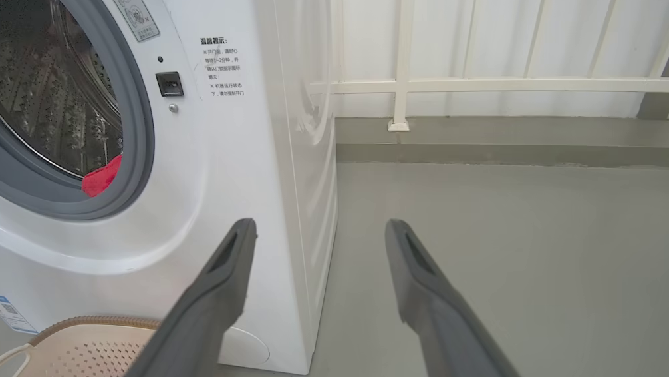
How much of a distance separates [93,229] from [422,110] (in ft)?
3.908

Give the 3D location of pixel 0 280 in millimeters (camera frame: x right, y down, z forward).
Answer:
(-540, 148, 465)

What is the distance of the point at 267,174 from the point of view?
0.310 meters

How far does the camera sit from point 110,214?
391mm

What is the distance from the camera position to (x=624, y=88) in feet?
3.628

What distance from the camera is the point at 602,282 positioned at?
2.233 ft

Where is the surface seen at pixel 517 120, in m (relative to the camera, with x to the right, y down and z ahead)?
(0.675, -0.252, 1.268)

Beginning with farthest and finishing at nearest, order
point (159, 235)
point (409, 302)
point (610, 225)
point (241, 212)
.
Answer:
point (610, 225)
point (159, 235)
point (241, 212)
point (409, 302)

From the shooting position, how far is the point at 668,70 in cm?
113.5

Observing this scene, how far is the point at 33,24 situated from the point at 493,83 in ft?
4.084

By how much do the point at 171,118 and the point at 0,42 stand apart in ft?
1.545

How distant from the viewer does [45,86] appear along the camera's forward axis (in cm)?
59.0

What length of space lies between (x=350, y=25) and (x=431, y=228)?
2.522 ft

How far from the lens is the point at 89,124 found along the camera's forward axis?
66.2 cm

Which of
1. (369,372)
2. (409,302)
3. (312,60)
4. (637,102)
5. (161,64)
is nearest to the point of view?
(409,302)

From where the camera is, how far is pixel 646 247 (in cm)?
76.5

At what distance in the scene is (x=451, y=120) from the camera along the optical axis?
1299mm

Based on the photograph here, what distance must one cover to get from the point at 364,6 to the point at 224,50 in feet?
3.401

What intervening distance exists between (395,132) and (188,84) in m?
0.991

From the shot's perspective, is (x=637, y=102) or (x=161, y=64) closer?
(x=161, y=64)

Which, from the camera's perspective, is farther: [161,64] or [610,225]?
[610,225]

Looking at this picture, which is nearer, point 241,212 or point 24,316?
point 241,212

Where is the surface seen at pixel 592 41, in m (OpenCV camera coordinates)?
(0.833, -0.474, 1.101)
